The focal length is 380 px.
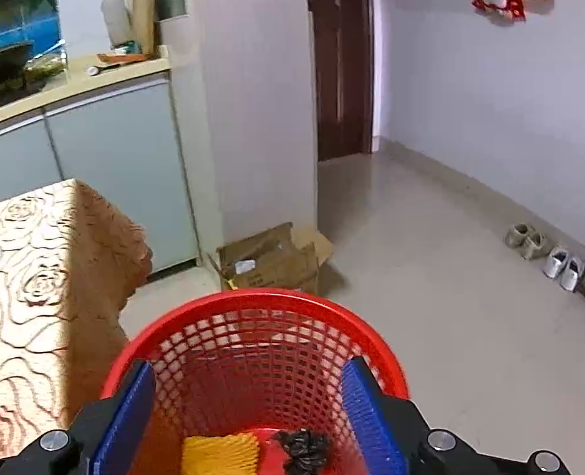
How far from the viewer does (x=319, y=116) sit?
2.115 metres

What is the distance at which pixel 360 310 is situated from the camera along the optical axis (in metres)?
1.229

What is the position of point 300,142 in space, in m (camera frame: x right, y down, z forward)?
(0.025, -0.268, 1.063)

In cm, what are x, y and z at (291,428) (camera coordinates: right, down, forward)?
(0.3, 20.5, 37.9)

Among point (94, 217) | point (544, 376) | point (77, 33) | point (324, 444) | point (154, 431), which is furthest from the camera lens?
point (77, 33)

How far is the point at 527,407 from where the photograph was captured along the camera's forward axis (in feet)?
2.847

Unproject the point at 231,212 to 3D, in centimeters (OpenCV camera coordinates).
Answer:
(-17.0, -7.1, 106.0)

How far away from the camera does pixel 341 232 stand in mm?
1605

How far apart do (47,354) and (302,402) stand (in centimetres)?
23.8

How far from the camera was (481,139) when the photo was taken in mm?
1735

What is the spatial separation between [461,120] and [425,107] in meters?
0.256

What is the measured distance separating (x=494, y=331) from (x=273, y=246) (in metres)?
0.781

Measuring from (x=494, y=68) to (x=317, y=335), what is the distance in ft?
5.780

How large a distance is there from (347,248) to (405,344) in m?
0.511

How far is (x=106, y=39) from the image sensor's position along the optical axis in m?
1.297

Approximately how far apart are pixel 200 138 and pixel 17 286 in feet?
2.383

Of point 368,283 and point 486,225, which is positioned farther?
point 486,225

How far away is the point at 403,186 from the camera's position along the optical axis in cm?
196.9

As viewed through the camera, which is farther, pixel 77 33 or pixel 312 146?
pixel 77 33

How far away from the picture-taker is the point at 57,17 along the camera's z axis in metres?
1.135

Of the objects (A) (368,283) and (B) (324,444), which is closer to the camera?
(B) (324,444)

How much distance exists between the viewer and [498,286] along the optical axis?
1300 mm

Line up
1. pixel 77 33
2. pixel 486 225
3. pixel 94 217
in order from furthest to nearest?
pixel 486 225
pixel 77 33
pixel 94 217
